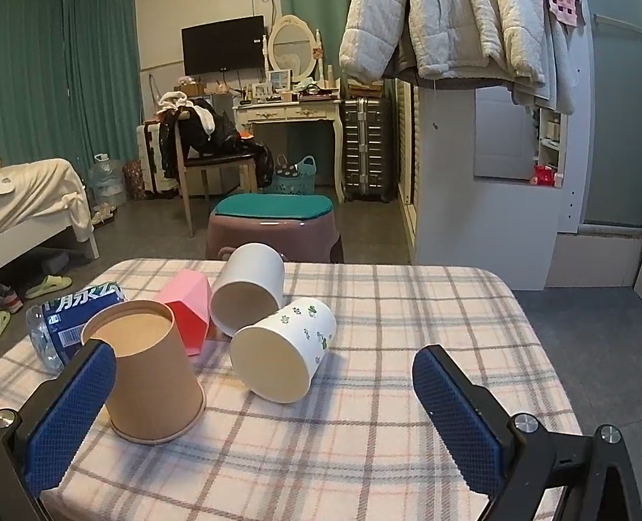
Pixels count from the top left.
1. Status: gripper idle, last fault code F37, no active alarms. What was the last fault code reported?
The last fault code was F37.
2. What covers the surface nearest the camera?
A plaid tablecloth.
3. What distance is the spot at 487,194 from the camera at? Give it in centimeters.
121 cm
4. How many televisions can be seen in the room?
There is one television.
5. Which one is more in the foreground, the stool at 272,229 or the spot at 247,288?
the spot at 247,288
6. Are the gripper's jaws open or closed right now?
Open.
